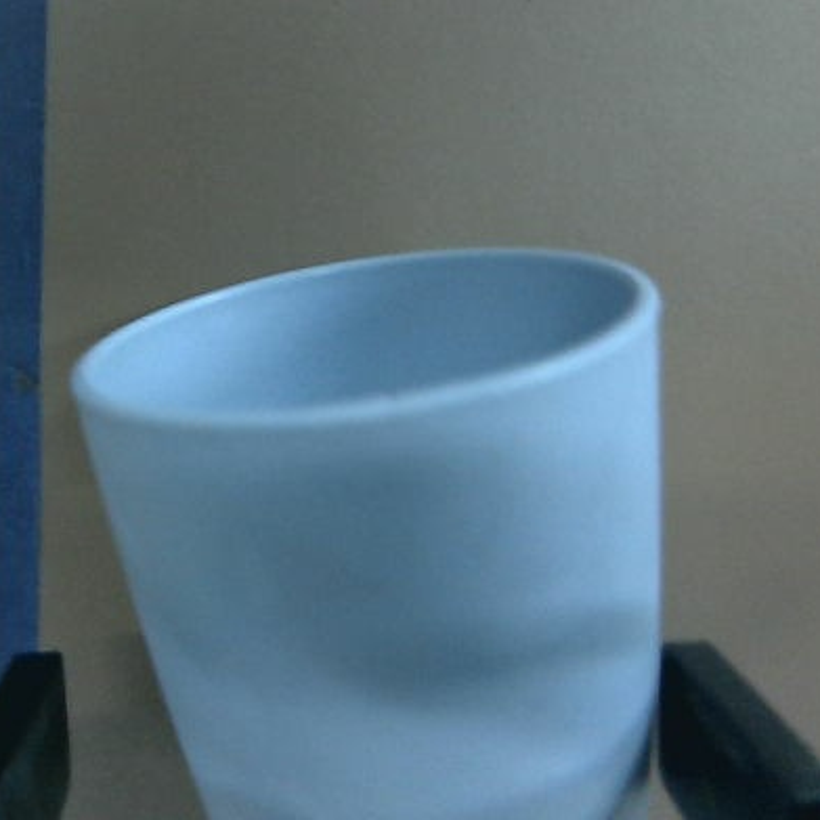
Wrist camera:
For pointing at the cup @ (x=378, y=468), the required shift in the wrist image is up.
